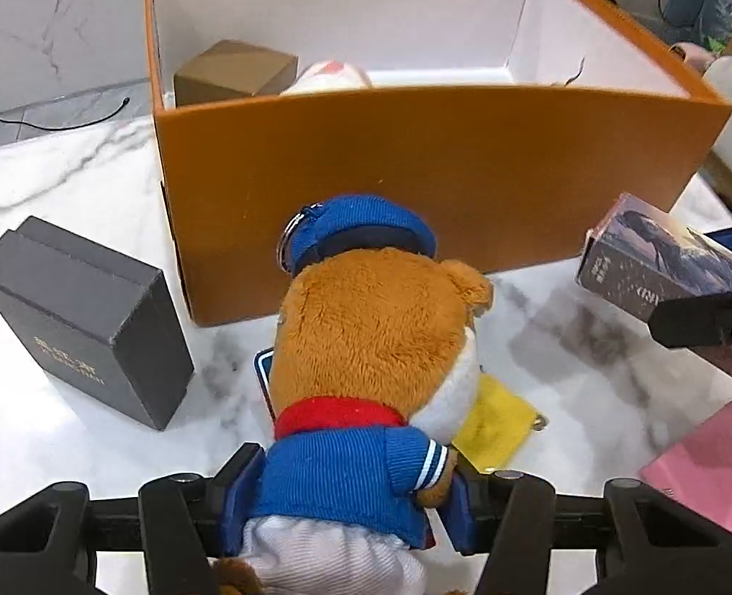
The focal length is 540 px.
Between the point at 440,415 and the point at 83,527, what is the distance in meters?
0.084

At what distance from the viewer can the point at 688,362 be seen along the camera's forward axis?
27.3 cm

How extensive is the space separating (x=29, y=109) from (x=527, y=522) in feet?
4.288

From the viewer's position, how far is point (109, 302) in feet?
0.531

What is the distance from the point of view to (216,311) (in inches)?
9.35

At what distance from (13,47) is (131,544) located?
1.219 m

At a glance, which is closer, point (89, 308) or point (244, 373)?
point (89, 308)

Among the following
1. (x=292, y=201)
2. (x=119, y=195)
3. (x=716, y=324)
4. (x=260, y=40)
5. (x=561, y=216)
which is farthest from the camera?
(x=260, y=40)

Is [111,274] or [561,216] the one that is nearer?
[111,274]

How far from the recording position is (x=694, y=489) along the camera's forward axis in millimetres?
203

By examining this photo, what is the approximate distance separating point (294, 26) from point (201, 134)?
0.232 meters

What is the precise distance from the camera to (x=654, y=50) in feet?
0.928

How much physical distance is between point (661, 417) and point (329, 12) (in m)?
0.337

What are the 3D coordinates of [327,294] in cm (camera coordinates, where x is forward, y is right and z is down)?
(13.7, -1.0, -0.1)

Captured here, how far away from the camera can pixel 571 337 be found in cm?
27.1

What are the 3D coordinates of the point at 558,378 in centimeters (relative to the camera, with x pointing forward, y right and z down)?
(25.5, 9.7, 3.9)

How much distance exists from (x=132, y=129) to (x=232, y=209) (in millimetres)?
197

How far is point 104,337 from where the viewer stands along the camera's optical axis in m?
0.156

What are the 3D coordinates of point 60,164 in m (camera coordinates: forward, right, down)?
(0.306, -0.200, -0.090)

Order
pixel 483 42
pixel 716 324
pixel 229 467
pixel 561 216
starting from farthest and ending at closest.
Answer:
1. pixel 483 42
2. pixel 561 216
3. pixel 716 324
4. pixel 229 467

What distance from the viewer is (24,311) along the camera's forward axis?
164 millimetres

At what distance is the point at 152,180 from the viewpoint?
30.2 cm

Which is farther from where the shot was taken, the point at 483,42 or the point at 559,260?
the point at 483,42
